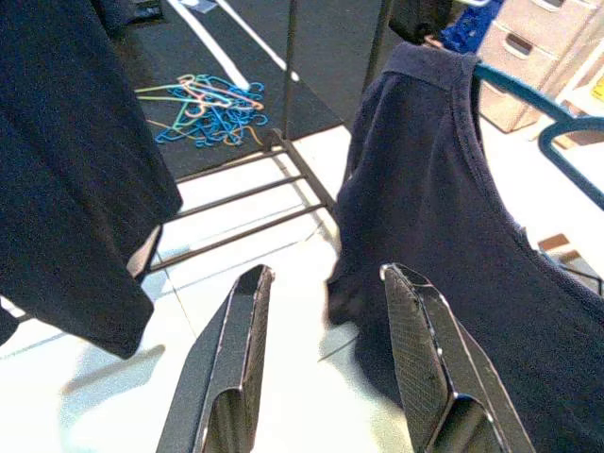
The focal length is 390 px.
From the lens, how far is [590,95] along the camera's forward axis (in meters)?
1.32

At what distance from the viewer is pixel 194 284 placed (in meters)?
0.97

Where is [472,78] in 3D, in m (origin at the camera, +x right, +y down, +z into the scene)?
(0.098, -0.087, 0.219)

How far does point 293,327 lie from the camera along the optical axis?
93.7 cm

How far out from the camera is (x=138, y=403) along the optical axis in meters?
0.81

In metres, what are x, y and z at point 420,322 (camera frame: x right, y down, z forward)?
(0.026, 0.021, 0.084)

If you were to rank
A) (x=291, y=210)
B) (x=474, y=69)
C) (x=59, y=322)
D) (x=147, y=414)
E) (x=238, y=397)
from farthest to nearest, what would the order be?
1. (x=291, y=210)
2. (x=147, y=414)
3. (x=59, y=322)
4. (x=474, y=69)
5. (x=238, y=397)

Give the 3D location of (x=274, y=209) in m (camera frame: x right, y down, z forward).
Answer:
(-0.092, -0.054, 1.128)

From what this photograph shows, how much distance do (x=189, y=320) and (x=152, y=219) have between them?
0.34 metres

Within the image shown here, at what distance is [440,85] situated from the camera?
0.23 metres

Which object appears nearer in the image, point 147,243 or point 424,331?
point 424,331

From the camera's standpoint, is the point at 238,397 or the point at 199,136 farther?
the point at 199,136

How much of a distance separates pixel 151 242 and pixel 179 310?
259mm

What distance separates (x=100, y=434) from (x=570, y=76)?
5.878 ft

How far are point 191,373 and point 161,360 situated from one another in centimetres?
89.2

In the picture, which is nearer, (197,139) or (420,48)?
(420,48)

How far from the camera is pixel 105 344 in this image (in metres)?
0.62

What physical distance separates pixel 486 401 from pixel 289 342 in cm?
89.0

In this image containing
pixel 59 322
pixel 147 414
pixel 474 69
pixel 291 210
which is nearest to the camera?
pixel 474 69

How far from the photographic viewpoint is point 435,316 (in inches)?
3.24

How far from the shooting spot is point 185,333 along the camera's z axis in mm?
900

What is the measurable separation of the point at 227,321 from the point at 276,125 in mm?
1294

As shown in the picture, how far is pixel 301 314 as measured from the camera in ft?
3.14
